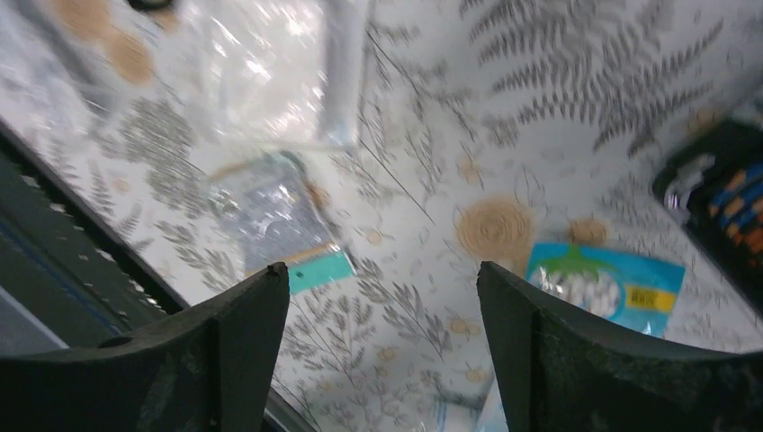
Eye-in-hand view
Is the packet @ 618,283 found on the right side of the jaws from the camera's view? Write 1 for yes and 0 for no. 1
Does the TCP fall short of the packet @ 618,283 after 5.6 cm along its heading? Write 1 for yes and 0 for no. 0
